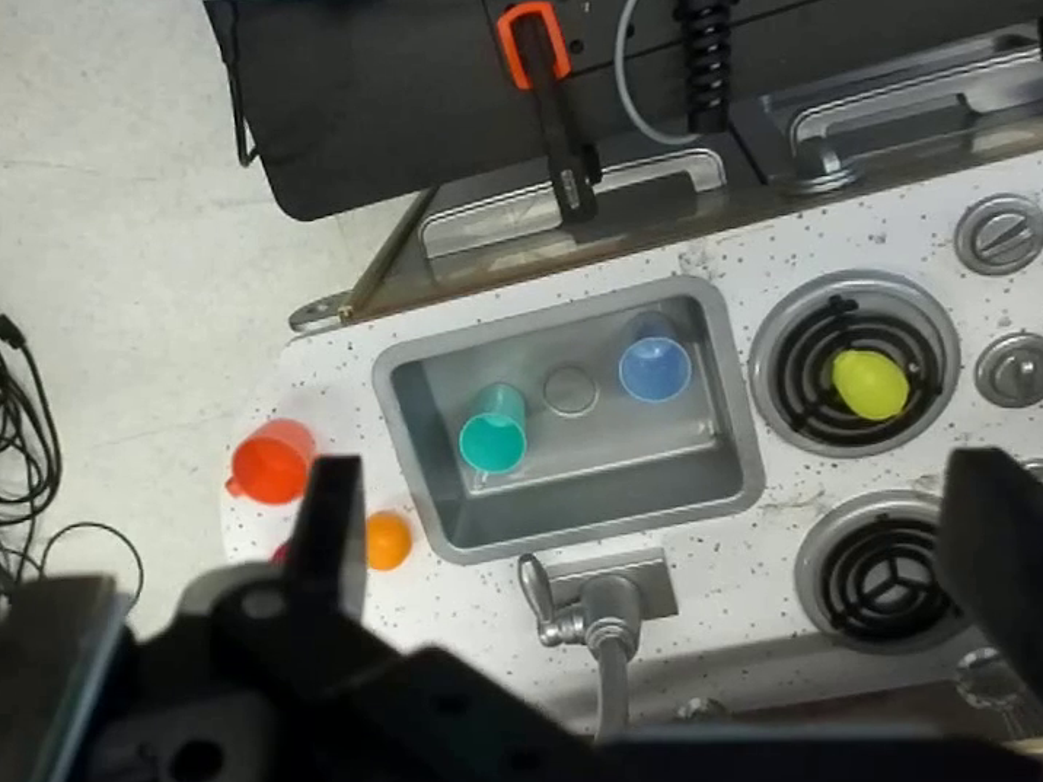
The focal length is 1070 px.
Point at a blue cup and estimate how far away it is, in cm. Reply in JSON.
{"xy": [656, 361], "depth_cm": 73.7}
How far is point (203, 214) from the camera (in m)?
1.325
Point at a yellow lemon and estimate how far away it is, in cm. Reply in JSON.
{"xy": [868, 380], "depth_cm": 68.0}
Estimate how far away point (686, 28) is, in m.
0.503
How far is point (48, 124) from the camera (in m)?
1.306
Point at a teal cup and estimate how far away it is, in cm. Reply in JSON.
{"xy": [494, 441], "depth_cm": 79.1}
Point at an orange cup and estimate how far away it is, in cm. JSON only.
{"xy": [274, 456], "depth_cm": 77.3}
